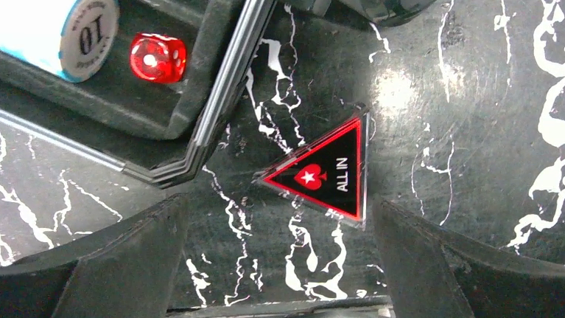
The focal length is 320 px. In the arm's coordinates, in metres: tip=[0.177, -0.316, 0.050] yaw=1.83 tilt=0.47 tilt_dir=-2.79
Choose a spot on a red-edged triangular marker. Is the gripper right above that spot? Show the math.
Red-edged triangular marker: at (318, 173)
Where the gripper would land: (281, 179)
Error right in the picture ≈ 0.020 m
Error up in the picture ≈ 0.004 m
Picture right, in the arm's axes = (cos(yaw), sin(yaw)) = (cos(1.83), sin(1.83)) = (-0.256, 0.967)
Picture up, in the arm's axes = (-sin(yaw), cos(yaw)) = (-0.967, -0.256)
Move = error right × picture right + error up × picture up = 0.020 × (-0.256, 0.967) + 0.004 × (-0.967, -0.256) = (-0.009, 0.018) m
Goal = tip + move = (0.177, -0.316) + (-0.009, 0.018) = (0.168, -0.298) m
Distance to move = √((-0.009)² + 0.018²) = 0.02012 m
Lined up (within 0.02 m)? 0.02012 ≥ 0.02, so no
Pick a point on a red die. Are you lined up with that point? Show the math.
Red die: at (158, 51)
Where the gripper would land: (281, 179)
Error right in the picture ≈ -0.049 m
Error up in the picture ≈ 0.067 m
Picture right, in the arm's axes = (cos(yaw), sin(yaw)) = (cos(1.83), sin(1.83)) = (-0.256, 0.967)
Picture up, in the arm's axes = (-sin(yaw), cos(yaw)) = (-0.967, -0.256)
Move = error right × picture right + error up × picture up = -0.049 × (-0.256, 0.967) + 0.067 × (-0.967, -0.256) = (-0.052, -0.065) m
Goal = tip + move = (0.177, -0.316) + (-0.052, -0.065) = (0.125, -0.381) m
Distance to move = √((-0.052)² + (-0.065)²) = 0.083 m
Lined up (within 0.02 m)? 0.083 ≥ 0.02, so no
